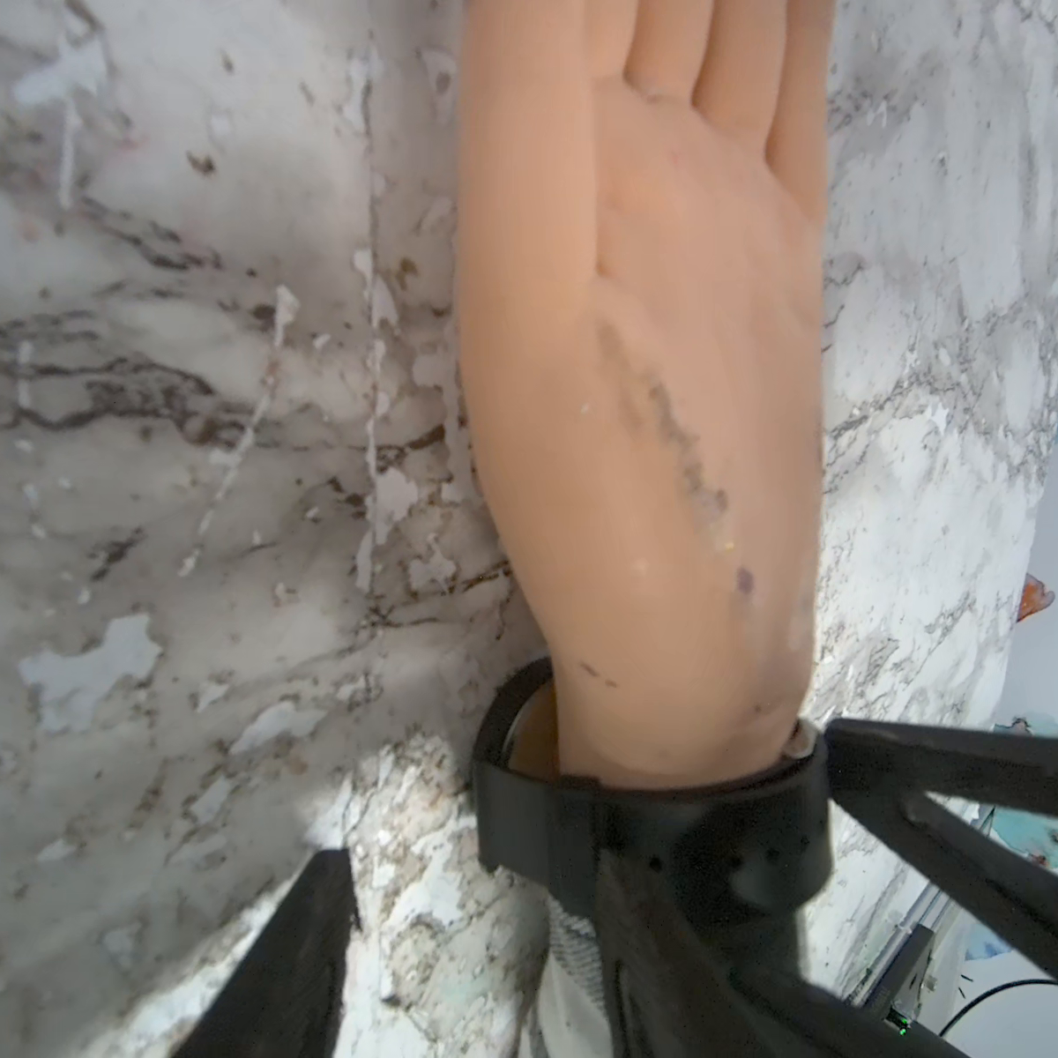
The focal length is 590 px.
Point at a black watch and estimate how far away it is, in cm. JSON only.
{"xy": [734, 843], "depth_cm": 9.7}
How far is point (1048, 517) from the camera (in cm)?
52.0
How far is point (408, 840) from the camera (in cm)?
11.6
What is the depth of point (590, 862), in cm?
10.0
